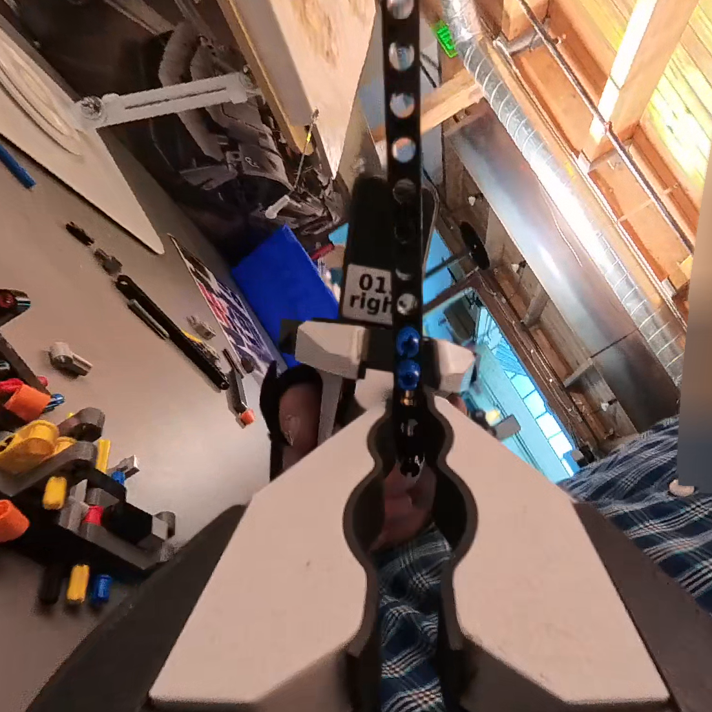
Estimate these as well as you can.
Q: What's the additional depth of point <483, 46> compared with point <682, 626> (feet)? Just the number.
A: 14.9
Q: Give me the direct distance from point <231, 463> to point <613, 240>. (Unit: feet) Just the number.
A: 13.9
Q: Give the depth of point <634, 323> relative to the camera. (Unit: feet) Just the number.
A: 14.1
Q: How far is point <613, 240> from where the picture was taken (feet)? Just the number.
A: 12.9
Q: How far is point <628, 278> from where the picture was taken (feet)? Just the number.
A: 12.7
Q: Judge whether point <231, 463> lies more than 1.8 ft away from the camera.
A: No
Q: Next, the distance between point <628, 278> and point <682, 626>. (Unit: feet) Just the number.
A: 14.3
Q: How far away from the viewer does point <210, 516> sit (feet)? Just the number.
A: 0.9
